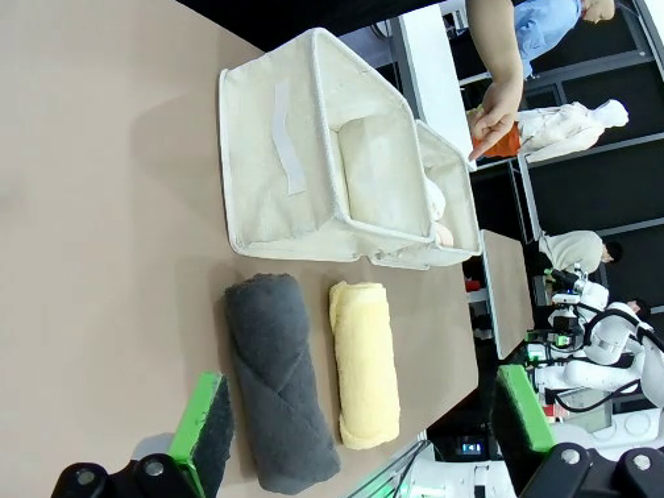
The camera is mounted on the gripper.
Input: distance from camera to pixel <250, 167>? Roughly is fine. Tell me briefly.
Output: Around 19in.
Input: From the camera, how far is pixel <443, 210>? Roughly is fine. Tell me briefly.
Output: It's 37in away.
Input: Pixel <477, 294> is how far from the camera? Roughly is fine. Tell me briefly.
Output: Depth: 85in.
Input: In terms of distance to the camera, which is greater: pixel <343, 55> or pixel <442, 185>? Tell me briefly.
Output: That would be pixel <442, 185>.
Input: If you measured from the camera, would pixel <459, 343> or pixel <623, 411> be closer? Tell me briefly.
Output: Closer: pixel <459, 343>
Input: How far from pixel <343, 55> is pixel <459, 343>? Roughly is fine. Tell me briefly.
Output: About 31in.
